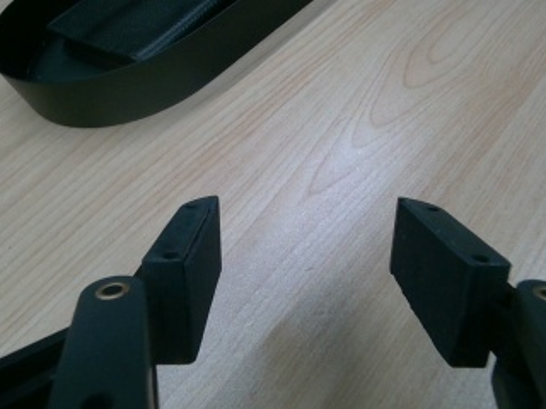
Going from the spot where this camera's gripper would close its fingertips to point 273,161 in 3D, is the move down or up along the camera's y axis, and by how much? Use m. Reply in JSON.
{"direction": "up", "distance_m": 0.027}

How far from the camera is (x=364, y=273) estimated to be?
13.2cm

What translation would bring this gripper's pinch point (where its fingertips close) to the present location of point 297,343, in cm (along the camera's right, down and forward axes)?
(-0.1, 3.8, 0.9)

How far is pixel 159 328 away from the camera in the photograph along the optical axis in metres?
0.075

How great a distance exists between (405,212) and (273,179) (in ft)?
0.258

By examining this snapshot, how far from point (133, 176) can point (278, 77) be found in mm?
92

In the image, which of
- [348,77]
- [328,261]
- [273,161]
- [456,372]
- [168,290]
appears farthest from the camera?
[348,77]

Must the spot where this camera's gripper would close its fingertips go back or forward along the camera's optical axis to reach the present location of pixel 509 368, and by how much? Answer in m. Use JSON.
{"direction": "back", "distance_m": 0.049}

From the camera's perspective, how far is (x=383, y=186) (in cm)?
15.1

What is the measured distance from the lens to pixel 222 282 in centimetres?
13.9

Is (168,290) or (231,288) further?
(231,288)

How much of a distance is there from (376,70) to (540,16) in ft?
0.294

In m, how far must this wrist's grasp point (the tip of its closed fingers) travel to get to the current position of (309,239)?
0.030

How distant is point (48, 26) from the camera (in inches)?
9.17

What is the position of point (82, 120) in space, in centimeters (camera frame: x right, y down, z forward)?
(-10.2, -4.5, 19.8)

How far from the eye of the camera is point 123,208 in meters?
0.167

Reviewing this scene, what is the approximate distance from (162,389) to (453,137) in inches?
5.87

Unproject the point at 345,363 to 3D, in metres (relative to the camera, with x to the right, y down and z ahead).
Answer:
(0.023, 0.050, 0.117)

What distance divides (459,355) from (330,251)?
6.8cm

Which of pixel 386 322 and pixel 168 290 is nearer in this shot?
pixel 168 290

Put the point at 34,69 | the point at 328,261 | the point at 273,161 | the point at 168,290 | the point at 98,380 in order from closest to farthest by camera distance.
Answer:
the point at 98,380 → the point at 168,290 → the point at 328,261 → the point at 273,161 → the point at 34,69

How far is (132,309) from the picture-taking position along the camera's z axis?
6.2cm

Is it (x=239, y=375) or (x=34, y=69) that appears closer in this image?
(x=239, y=375)

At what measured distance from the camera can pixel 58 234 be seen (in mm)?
165

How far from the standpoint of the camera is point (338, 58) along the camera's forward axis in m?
0.200

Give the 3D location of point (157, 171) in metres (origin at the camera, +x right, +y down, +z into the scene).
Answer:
(-0.055, -0.016, 0.176)

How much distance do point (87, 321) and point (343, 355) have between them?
8.4cm
